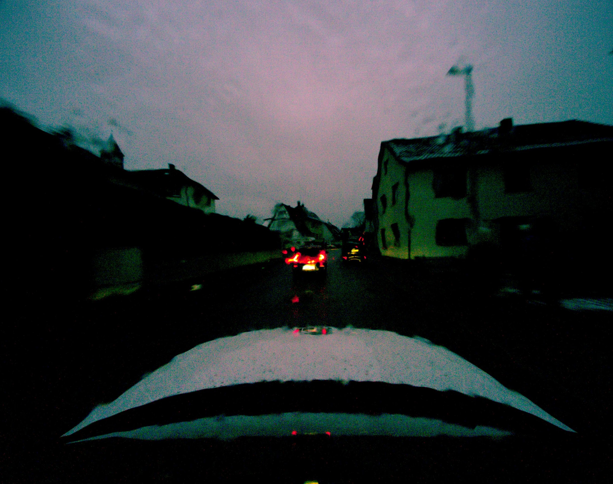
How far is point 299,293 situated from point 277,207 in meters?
44.4

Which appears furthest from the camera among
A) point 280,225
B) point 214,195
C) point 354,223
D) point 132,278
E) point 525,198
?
point 280,225

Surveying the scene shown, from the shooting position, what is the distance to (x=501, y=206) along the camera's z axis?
1217 cm

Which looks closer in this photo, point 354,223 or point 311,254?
point 311,254

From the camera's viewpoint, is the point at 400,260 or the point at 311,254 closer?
the point at 311,254

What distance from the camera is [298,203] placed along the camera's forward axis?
6217 cm

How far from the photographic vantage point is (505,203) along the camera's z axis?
12.1 meters

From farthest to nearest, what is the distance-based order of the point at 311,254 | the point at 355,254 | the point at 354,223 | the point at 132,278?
the point at 354,223 > the point at 355,254 > the point at 311,254 > the point at 132,278

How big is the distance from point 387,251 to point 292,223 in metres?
35.6

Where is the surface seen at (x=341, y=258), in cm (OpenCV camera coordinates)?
(227, 132, 1701)

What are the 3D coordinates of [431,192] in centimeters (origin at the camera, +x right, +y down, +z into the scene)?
(674, -270, 1285)

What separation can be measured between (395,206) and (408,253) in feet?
12.4

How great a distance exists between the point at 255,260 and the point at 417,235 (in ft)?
38.0

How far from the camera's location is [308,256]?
977 centimetres

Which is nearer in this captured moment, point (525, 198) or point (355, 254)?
point (525, 198)

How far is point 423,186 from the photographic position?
42.5ft

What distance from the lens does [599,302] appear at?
478 centimetres

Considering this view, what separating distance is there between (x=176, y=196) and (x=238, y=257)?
19704mm

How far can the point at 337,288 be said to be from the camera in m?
7.67

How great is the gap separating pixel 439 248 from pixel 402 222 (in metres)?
2.41

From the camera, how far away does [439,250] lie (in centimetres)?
1272

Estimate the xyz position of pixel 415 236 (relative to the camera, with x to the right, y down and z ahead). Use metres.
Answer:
(5.93, -0.23, 12.99)

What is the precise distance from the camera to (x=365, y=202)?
4982cm
